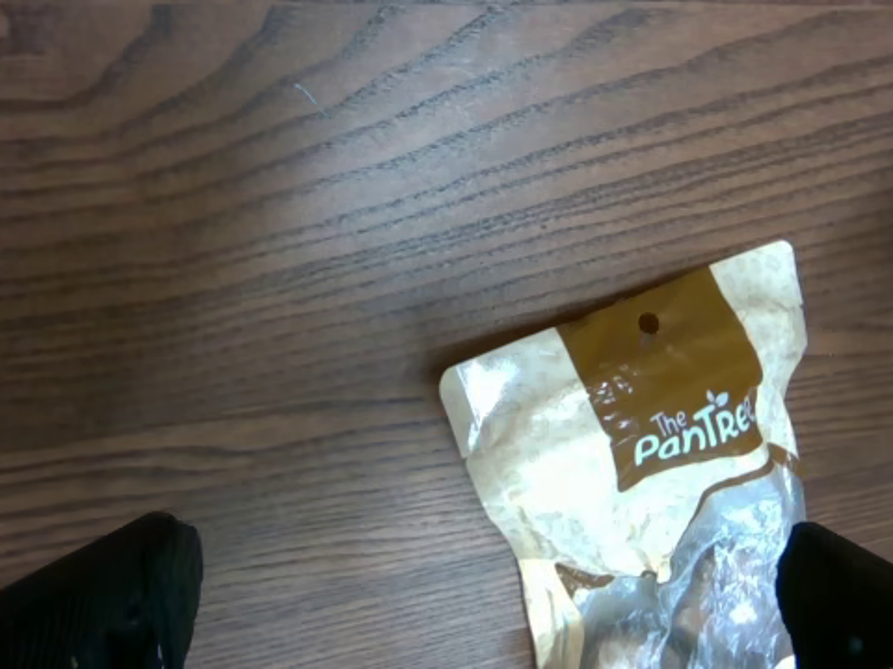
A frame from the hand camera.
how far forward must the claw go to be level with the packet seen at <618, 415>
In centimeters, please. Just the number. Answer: 9.1
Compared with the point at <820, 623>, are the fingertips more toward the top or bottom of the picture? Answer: top
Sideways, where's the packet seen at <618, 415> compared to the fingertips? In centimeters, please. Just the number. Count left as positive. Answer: -4.4
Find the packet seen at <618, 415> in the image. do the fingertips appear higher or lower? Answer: lower
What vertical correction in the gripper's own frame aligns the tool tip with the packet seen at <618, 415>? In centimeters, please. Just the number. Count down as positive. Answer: 3.5
